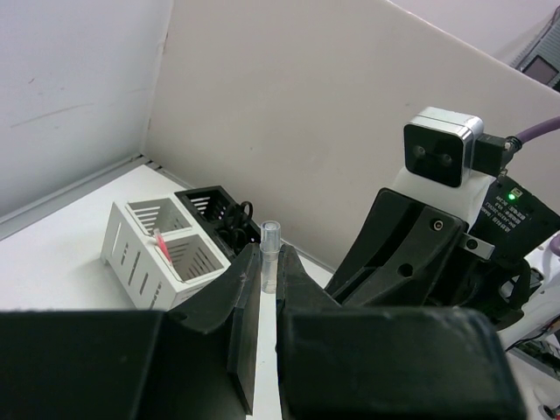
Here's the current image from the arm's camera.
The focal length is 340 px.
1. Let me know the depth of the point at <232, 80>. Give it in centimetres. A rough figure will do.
Approx. 76 cm.
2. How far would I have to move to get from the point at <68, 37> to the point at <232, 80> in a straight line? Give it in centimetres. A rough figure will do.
Approx. 32 cm.
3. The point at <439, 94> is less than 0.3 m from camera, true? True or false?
False.
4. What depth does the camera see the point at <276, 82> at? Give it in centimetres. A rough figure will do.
Approx. 74 cm.
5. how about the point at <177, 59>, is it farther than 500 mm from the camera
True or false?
True.
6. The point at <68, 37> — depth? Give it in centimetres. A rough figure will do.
Approx. 53 cm.
